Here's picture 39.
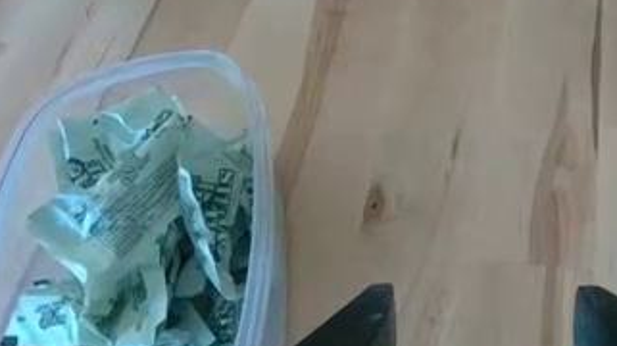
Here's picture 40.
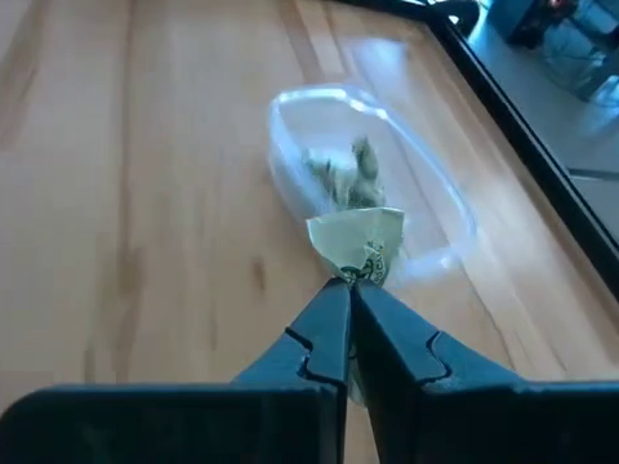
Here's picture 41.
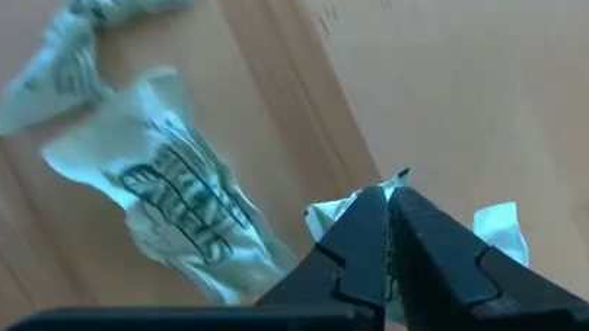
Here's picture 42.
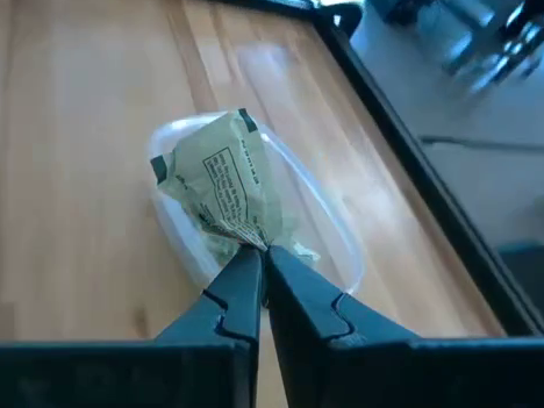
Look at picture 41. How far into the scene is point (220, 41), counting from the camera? 114mm.
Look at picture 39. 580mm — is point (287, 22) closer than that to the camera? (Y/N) Y.
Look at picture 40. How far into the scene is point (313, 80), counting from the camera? 374mm.
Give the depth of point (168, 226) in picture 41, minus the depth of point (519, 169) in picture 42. -2331mm.
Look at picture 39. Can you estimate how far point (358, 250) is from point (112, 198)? 86mm.
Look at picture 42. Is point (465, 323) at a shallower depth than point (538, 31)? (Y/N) Y.
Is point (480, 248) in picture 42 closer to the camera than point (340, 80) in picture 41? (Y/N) N.
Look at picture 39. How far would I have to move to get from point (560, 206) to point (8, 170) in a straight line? 247mm.
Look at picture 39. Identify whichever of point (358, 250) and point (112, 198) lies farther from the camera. Point (358, 250).
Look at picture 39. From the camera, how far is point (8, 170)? 315mm.
